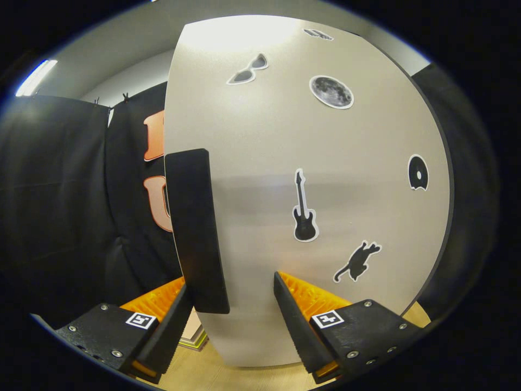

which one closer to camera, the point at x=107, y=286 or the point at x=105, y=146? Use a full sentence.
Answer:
Of the point at x=107, y=286 and the point at x=105, y=146, the one in front from the camera's view is the point at x=107, y=286.
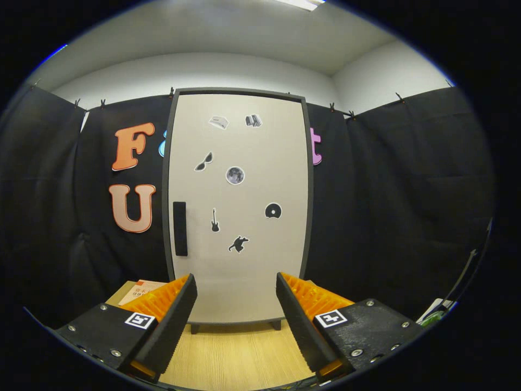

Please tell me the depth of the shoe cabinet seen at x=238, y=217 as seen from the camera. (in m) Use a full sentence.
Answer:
In this image, the depth of the shoe cabinet seen at x=238, y=217 is roughly 0.419 m.
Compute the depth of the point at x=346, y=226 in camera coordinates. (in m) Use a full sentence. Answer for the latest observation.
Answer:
Seen from the camera, the point at x=346, y=226 lies at a depth of 1.105 m.
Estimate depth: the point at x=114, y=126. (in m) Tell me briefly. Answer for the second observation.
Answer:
The depth at the point at x=114, y=126 is 0.763 m.
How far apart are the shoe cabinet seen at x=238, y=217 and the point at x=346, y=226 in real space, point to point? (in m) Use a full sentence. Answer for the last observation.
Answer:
The point at x=346, y=226 lies at a distance from the shoe cabinet seen at x=238, y=217 of about 0.959 m.
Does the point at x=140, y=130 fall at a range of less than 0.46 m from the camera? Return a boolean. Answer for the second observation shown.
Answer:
False
